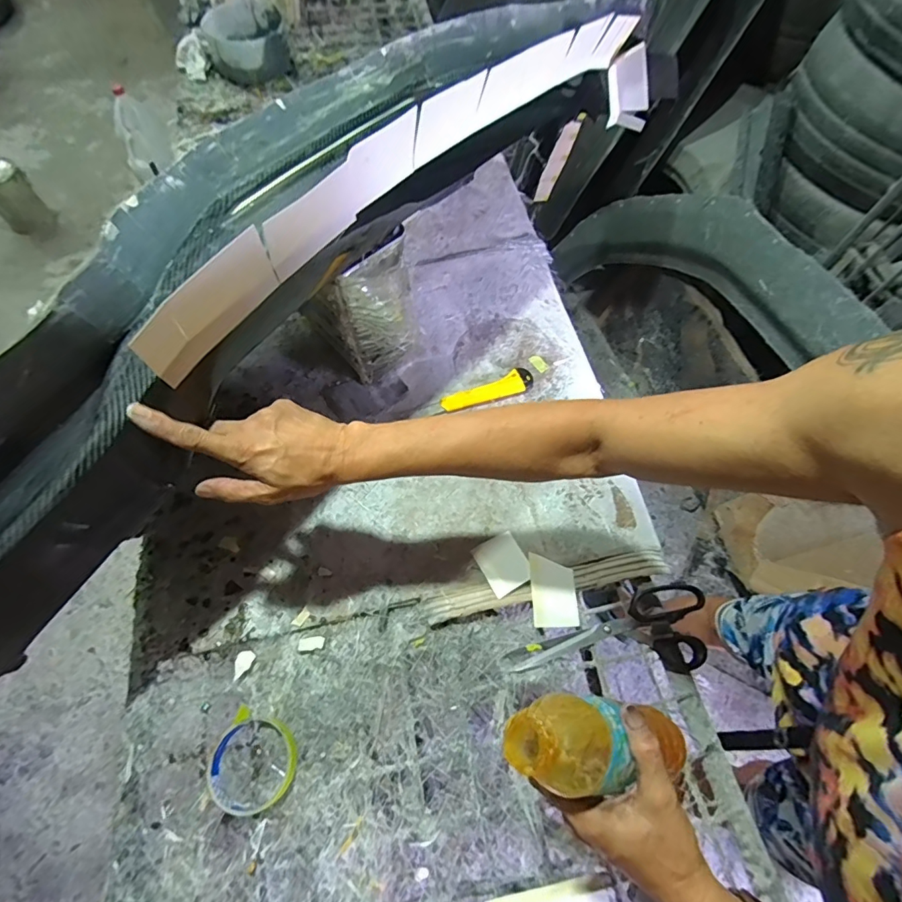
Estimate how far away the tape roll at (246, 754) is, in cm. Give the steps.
Edges: (276, 719), (229, 815)
True size across the view ≈ 10.9 cm
Apparent size = √((276 − 229)² + (815 − 719)²) = 107 px
Focal length ≈ 480 px
Depth = focal length × true size ÷ apparent size = 480 × 10.9 ÷ 107 = 48.9 cm
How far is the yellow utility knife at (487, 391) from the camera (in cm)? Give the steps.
Edges: (443, 410), (532, 375)
True size across the view ≈ 14.4 cm
Apparent size = √((532 − 443)² + (410 − 375)²) = 96 px
Depth = focal length × true size ÷ apparent size = 480 × 14.4 ÷ 96 = 72.0 cm
